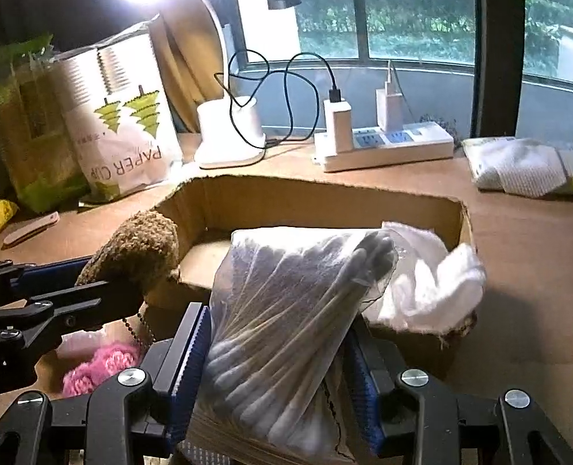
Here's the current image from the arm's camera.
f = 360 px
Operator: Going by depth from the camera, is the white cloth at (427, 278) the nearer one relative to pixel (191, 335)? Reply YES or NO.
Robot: NO
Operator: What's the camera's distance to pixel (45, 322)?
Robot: about 0.110m
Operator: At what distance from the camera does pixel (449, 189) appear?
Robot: about 0.389m
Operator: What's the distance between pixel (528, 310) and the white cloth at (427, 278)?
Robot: about 0.125m
